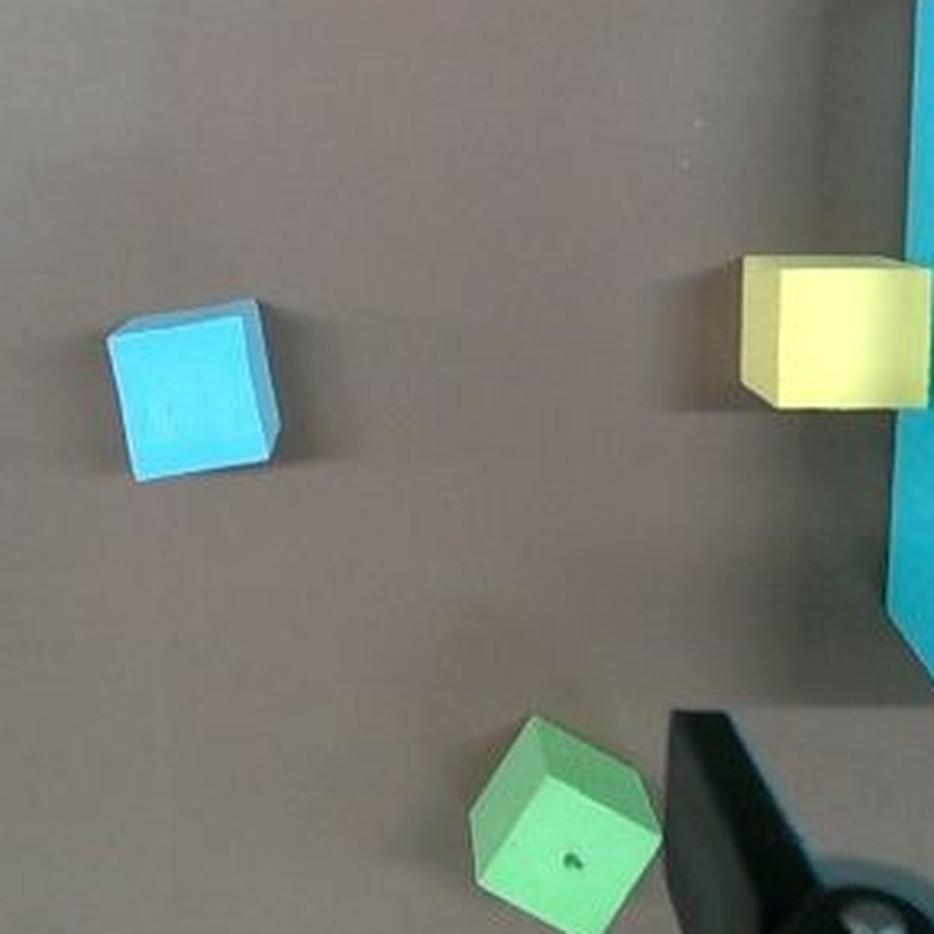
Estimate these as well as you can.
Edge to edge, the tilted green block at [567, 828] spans 8 cm.
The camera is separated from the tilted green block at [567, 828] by 54 cm.
